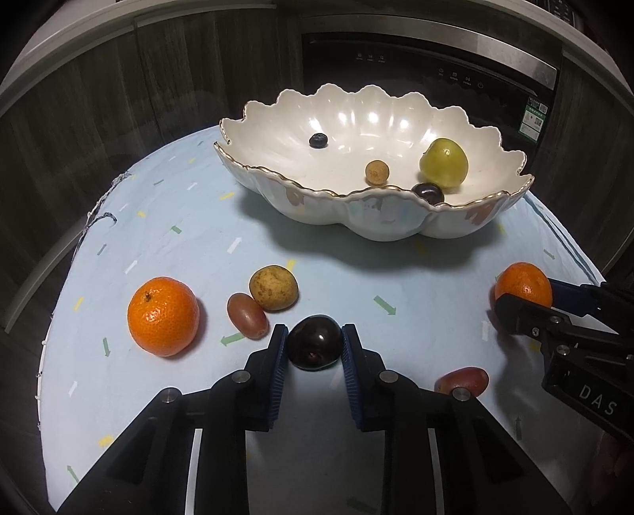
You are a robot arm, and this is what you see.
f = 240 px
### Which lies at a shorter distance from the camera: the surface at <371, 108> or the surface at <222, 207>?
surface at <222, 207>

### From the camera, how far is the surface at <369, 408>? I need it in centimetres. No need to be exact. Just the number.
7

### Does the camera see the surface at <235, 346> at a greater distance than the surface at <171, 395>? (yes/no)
yes

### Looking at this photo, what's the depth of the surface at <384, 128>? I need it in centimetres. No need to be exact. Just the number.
27

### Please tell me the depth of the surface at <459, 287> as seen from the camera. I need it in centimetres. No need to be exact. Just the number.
14

